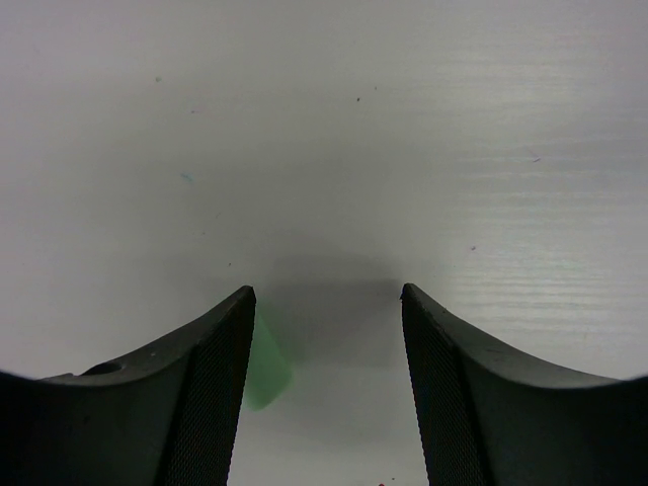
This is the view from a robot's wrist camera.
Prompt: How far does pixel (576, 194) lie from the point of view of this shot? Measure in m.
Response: 0.136 metres

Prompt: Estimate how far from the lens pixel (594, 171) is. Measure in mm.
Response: 134 millimetres

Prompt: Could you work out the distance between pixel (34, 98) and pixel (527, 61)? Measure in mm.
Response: 183 millimetres

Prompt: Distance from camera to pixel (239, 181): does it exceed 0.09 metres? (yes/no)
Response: yes

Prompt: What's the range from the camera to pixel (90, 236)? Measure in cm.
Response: 16.4 centimetres

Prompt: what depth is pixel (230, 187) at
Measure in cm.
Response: 15.2 centimetres

